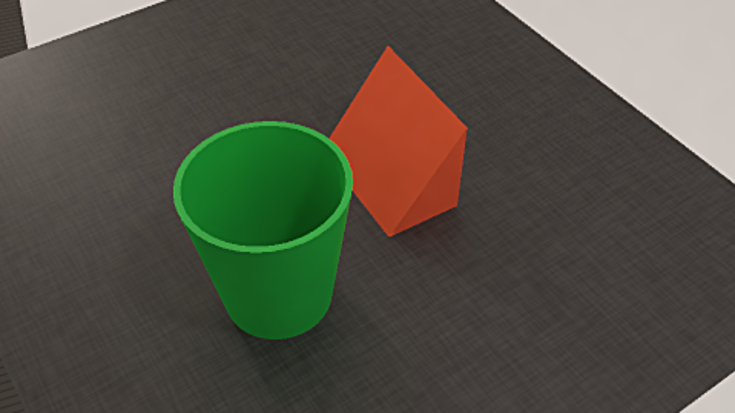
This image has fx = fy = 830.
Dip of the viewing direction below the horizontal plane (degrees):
49 deg
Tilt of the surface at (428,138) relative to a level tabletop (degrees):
53 deg
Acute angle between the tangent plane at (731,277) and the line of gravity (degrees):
90 deg
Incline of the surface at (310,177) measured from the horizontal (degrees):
82 deg
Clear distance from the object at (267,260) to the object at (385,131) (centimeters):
4.1 cm
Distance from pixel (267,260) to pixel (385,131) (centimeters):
14.3 cm
